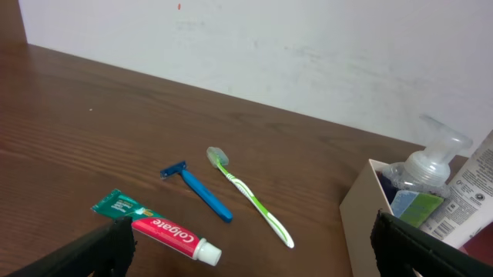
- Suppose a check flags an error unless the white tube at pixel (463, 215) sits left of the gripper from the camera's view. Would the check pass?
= no
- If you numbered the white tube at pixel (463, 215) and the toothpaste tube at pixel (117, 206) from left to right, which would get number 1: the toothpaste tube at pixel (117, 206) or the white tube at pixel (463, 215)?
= the toothpaste tube
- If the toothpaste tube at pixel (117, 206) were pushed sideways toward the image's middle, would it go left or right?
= right
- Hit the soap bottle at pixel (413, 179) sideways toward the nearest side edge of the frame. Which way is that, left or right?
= right
